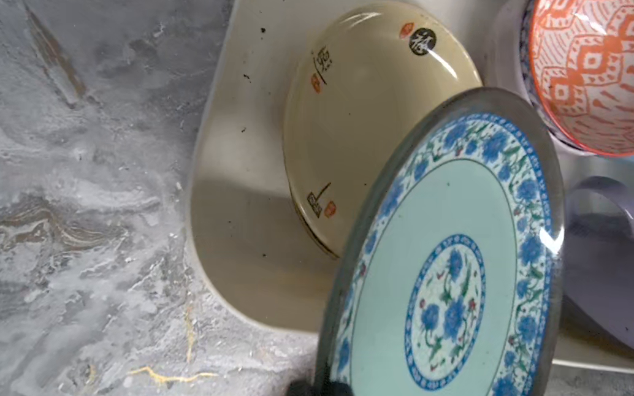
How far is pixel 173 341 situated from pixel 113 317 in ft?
0.110

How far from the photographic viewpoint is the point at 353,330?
11.5cm

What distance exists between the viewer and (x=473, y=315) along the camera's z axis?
16.4 cm

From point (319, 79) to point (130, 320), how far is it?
0.528ft

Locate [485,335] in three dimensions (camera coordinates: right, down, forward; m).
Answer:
(0.070, 0.052, 0.172)

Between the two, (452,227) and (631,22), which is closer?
(452,227)

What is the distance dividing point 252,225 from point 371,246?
0.481 ft

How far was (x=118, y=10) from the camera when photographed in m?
0.221

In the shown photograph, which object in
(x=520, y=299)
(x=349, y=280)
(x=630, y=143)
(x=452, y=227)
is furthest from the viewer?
(x=630, y=143)

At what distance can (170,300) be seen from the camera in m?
0.234

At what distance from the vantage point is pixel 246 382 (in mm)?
249

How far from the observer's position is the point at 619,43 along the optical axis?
0.276 meters

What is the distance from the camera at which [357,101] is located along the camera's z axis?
0.250 meters

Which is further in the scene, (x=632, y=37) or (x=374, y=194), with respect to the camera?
(x=632, y=37)

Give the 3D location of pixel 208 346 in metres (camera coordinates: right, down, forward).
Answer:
(-0.062, 0.078, 0.241)

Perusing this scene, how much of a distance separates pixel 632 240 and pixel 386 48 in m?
0.193

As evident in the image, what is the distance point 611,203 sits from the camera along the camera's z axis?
0.282 meters

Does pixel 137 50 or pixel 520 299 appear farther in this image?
pixel 137 50

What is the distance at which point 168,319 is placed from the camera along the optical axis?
0.766ft

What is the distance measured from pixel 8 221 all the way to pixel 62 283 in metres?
0.038

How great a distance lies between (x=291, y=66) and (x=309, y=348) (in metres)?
0.165

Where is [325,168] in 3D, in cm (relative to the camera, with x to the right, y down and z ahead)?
(0.5, -1.7, 24.2)

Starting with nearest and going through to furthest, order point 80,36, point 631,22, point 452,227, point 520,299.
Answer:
point 452,227, point 520,299, point 80,36, point 631,22
